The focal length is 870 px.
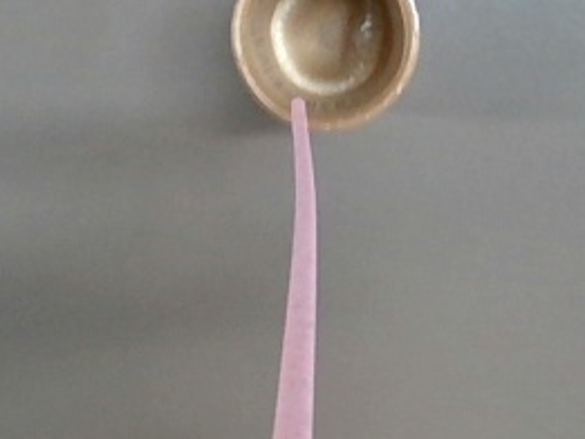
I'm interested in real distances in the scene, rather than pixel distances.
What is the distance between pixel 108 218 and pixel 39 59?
0.099 metres

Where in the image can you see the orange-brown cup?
(326, 32)

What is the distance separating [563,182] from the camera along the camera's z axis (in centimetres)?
50.0

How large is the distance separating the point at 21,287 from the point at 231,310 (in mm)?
127

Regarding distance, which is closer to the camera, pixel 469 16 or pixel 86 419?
pixel 469 16

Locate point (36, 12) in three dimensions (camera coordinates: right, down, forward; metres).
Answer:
(-0.143, -0.116, 0.495)

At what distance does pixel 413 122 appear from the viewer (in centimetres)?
49.8

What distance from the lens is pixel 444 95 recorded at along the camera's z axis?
0.493 metres

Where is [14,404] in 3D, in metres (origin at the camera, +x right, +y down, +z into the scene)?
(-0.171, 0.115, 0.548)

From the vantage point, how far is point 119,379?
21.29 inches

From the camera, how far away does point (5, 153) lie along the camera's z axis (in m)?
0.513

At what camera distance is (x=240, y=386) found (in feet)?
1.766

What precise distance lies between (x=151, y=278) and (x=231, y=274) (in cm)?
4.8

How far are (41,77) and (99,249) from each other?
0.345 feet

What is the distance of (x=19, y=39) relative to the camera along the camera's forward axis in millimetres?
499

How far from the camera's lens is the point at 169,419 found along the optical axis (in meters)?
0.545

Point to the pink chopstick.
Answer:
(296, 323)

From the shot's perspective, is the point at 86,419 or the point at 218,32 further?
the point at 86,419
